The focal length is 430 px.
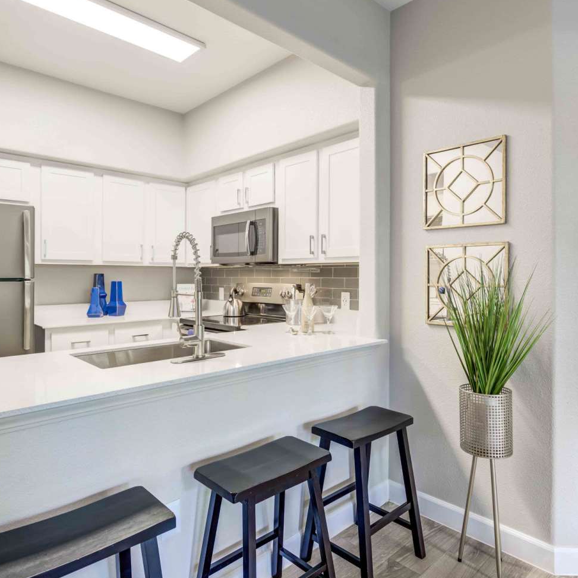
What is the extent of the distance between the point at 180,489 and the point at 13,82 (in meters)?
3.14

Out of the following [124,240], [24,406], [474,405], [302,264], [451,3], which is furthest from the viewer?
[124,240]

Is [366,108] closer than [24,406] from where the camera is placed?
No

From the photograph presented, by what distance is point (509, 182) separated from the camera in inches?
74.5

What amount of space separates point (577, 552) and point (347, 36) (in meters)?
2.50

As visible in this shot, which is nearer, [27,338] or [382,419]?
[382,419]

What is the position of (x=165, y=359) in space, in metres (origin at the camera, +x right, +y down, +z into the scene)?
(-0.65, 0.37, 2.24)

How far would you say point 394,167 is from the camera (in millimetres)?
2330

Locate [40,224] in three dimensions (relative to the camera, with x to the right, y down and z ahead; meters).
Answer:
(-1.90, -0.49, 3.26)

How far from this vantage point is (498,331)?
5.64 ft

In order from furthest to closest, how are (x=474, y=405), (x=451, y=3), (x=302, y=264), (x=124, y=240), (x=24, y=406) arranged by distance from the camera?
(x=124, y=240) > (x=302, y=264) > (x=451, y=3) > (x=474, y=405) > (x=24, y=406)

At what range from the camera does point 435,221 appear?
214 centimetres

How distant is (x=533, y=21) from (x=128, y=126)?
9.89 feet

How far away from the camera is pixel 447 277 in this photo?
209 cm

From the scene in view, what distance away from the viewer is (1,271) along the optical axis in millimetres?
2315

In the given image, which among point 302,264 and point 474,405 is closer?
point 474,405

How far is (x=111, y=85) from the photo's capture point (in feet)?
11.0

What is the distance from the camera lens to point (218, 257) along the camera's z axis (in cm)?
354

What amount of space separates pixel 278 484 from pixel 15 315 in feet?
6.00

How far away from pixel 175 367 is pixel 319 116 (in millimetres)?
1836

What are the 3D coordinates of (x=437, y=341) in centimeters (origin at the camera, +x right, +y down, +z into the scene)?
(75, 26, 216)

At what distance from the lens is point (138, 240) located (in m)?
3.79

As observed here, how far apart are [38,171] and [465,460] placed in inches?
136
